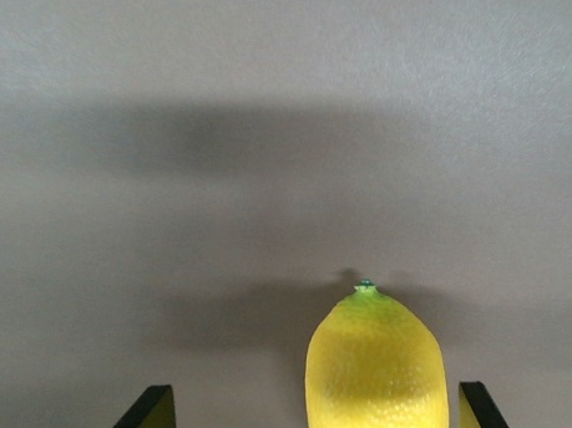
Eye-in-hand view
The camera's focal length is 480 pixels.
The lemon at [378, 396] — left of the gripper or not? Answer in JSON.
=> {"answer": false}
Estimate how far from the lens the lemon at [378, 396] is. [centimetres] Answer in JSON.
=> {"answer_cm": 17}
